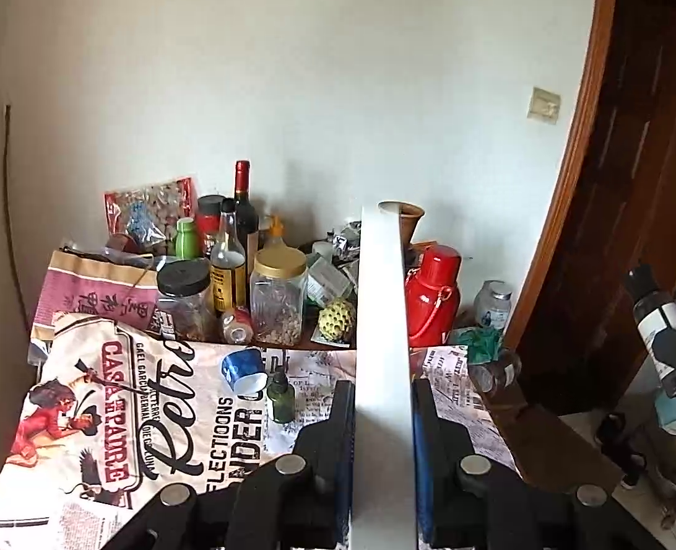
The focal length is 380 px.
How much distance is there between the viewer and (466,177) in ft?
2.911

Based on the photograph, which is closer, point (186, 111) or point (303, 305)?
point (303, 305)

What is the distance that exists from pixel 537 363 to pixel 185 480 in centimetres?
196.1

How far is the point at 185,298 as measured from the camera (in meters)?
0.565

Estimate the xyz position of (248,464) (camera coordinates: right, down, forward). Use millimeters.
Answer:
(-124, 245, 448)

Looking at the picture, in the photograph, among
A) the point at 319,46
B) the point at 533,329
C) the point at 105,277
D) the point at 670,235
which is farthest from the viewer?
the point at 533,329

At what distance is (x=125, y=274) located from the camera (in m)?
0.648

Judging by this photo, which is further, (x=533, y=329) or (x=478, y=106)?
(x=533, y=329)

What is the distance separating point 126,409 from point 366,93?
2.527 ft

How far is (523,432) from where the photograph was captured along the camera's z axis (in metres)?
0.839

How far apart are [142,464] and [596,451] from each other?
3.419ft

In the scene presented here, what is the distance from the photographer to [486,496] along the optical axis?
6.2cm

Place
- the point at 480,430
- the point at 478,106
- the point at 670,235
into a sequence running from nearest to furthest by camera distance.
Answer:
1. the point at 480,430
2. the point at 478,106
3. the point at 670,235

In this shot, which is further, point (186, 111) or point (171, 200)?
point (171, 200)

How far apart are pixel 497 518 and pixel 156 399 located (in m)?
0.582

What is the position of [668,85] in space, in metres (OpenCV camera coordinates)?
(1.374, -0.866, 1.011)

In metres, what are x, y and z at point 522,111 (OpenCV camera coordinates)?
(0.444, -0.415, 0.801)

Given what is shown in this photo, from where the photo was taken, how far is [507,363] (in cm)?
93.2

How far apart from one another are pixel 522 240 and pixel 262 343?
29.86 inches

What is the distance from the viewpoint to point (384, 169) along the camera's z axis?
868 millimetres

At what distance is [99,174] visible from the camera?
0.793 metres

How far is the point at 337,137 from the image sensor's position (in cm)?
82.5

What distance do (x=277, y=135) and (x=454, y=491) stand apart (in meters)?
0.840
